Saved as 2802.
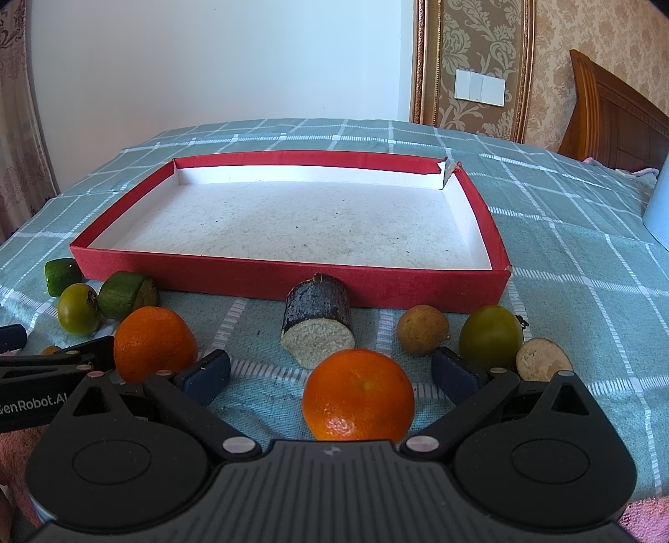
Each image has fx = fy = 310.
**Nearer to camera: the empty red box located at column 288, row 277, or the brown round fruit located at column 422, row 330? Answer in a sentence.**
In the depth comparison of the empty red box located at column 288, row 277 and the brown round fruit located at column 422, row 330, the closer one is the brown round fruit.

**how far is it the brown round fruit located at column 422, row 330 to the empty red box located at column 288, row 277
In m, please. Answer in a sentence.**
The distance from the brown round fruit located at column 422, row 330 to the empty red box located at column 288, row 277 is 0.076 m.

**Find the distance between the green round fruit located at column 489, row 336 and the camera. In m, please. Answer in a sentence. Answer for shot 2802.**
The camera is separated from the green round fruit located at column 489, row 336 by 0.134 m.

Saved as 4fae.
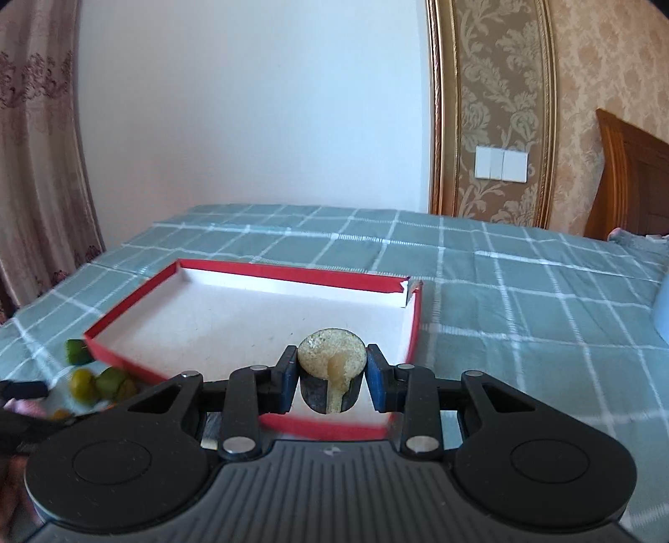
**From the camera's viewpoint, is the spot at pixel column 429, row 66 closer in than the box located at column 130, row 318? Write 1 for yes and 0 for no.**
0

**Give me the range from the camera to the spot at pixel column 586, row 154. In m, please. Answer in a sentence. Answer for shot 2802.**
The spot at pixel column 586, row 154 sits 0.732 m from the camera.

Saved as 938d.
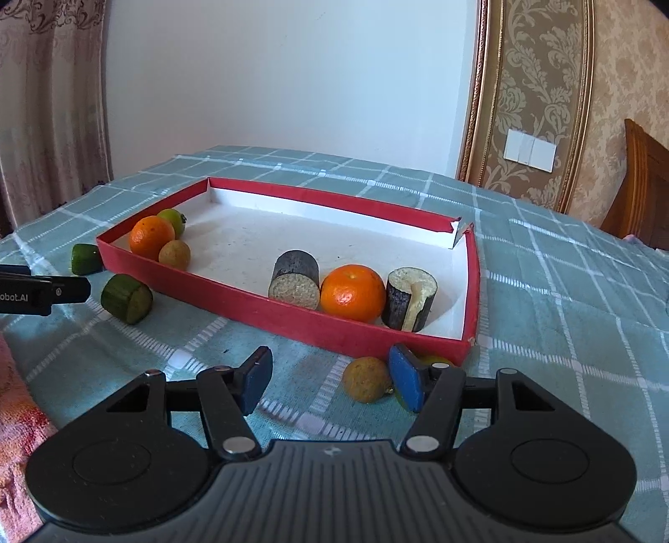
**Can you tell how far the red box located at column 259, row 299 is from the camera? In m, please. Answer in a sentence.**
The distance from the camera to the red box located at column 259, row 299 is 0.183 m.

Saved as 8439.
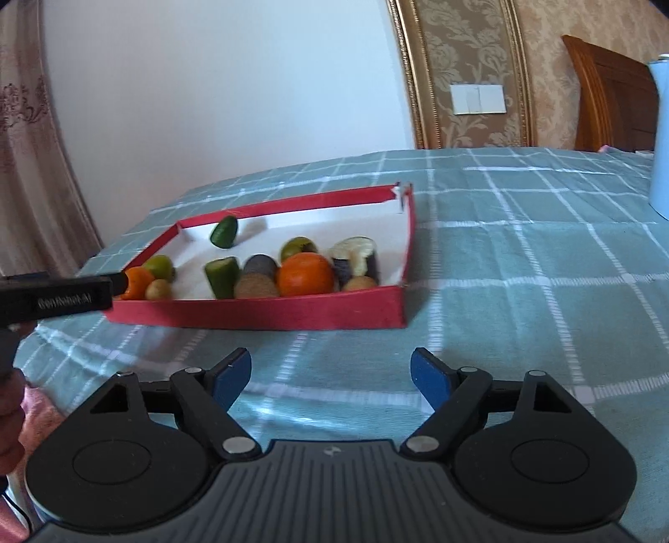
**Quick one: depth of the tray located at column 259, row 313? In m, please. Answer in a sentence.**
The distance between the lens and the tray located at column 259, row 313 is 0.213 m.

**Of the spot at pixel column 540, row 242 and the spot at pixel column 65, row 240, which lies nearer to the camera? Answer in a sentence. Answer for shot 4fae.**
Weighing the spot at pixel column 540, row 242 against the spot at pixel column 65, row 240 for camera distance, the nearer is the spot at pixel column 540, row 242.

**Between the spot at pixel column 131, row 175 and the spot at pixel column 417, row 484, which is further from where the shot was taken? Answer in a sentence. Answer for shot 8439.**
Depth comparison of the spot at pixel column 417, row 484 and the spot at pixel column 131, row 175: the farther is the spot at pixel column 131, row 175.

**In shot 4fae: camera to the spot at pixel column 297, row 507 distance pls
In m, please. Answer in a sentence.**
The estimated depth of the spot at pixel column 297, row 507 from the camera is 0.040 m.

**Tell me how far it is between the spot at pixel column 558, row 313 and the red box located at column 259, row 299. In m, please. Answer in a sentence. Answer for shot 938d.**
A straight line from the spot at pixel column 558, row 313 to the red box located at column 259, row 299 would be 0.267 m long.

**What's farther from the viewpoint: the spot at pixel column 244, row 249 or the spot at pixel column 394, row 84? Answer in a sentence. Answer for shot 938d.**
Out of the spot at pixel column 244, row 249 and the spot at pixel column 394, row 84, the one further from the camera is the spot at pixel column 394, row 84.

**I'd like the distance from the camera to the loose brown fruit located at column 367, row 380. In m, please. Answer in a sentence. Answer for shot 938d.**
The image puts the loose brown fruit located at column 367, row 380 at a depth of 0.153 m.

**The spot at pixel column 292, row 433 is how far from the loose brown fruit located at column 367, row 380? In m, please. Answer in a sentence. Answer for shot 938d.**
Going straight from the loose brown fruit located at column 367, row 380 to the spot at pixel column 292, row 433 covers 0.047 m.

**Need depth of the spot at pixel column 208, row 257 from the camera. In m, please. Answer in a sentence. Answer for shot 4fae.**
From the look of it, the spot at pixel column 208, row 257 is 0.490 m from the camera.

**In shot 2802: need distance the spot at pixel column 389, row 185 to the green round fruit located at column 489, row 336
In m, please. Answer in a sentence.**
Between the spot at pixel column 389, row 185 and the green round fruit located at column 489, row 336, the distance is 0.219 m.

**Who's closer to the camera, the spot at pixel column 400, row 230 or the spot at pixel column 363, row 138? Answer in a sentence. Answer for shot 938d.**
Between the spot at pixel column 400, row 230 and the spot at pixel column 363, row 138, the one more in the foreground is the spot at pixel column 400, row 230.

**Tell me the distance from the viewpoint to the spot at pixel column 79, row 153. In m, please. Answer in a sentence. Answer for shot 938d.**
Seen from the camera, the spot at pixel column 79, row 153 lies at a depth of 0.778 m.

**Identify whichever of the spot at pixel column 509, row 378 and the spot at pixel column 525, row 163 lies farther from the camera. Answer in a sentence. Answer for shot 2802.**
Comparing the spot at pixel column 525, row 163 and the spot at pixel column 509, row 378, the more distant object is the spot at pixel column 525, row 163.

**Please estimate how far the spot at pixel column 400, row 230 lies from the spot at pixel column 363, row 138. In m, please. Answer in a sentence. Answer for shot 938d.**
The segment joining the spot at pixel column 400, row 230 and the spot at pixel column 363, row 138 has a length of 0.624 m.

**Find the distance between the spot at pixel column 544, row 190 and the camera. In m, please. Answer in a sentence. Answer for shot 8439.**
The camera's distance to the spot at pixel column 544, row 190 comes out to 0.341 m.

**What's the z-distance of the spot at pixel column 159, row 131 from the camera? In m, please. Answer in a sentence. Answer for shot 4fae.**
The spot at pixel column 159, row 131 is at a depth of 0.830 m.

